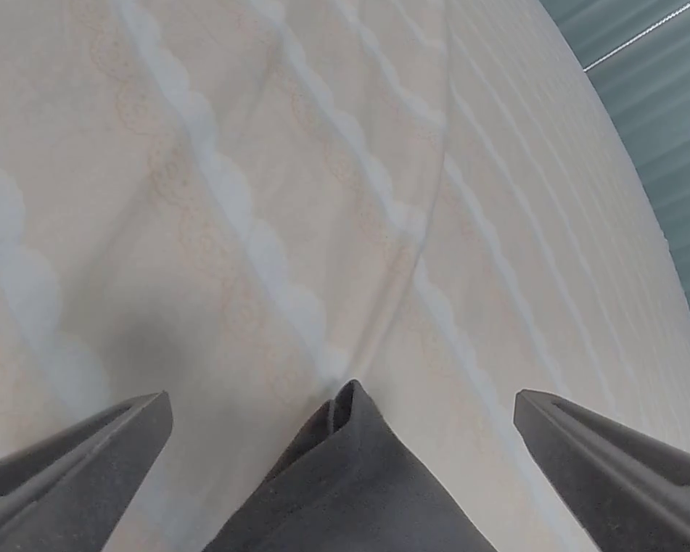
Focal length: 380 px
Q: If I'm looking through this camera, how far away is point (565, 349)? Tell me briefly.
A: Estimated at 0.278 metres.
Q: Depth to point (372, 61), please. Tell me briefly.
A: Somewhere near 0.218 metres.
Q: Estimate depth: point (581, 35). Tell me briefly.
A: That's 1.027 metres.
